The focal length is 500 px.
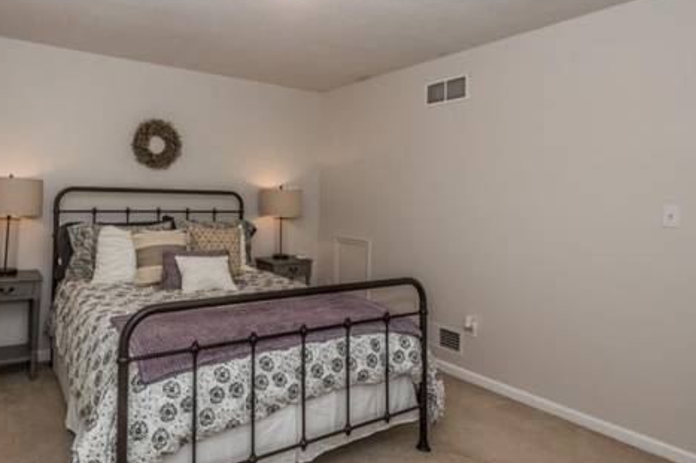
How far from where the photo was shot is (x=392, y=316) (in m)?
2.67

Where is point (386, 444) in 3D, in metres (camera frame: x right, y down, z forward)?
(0.18, 1.12, 2.79)

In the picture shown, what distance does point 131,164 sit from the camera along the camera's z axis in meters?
3.89

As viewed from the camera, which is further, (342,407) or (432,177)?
(432,177)

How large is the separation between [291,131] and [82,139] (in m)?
2.00

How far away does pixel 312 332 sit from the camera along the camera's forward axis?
2369mm

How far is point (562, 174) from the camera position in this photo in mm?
3322

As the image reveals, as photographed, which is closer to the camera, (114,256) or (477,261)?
(114,256)

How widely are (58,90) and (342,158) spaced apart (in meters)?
2.56

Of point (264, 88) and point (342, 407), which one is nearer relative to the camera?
point (342, 407)

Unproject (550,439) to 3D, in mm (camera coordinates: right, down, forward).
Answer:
(1073, 1137, 3045)

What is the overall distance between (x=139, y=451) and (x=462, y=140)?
2.99 meters

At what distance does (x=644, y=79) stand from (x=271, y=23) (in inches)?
83.6

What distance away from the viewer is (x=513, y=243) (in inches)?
141

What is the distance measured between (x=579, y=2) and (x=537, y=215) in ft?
4.15

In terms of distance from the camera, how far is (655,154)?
2.96m

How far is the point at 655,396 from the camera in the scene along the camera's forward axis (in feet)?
9.85

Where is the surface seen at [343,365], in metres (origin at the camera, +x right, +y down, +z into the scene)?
(-0.04, 0.63, 2.44)

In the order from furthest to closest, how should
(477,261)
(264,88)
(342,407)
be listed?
(264,88) > (477,261) > (342,407)

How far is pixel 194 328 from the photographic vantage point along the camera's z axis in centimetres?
219

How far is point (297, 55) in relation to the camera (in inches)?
150

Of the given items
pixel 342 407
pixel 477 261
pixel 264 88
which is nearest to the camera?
pixel 342 407

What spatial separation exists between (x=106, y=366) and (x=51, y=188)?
2.23m
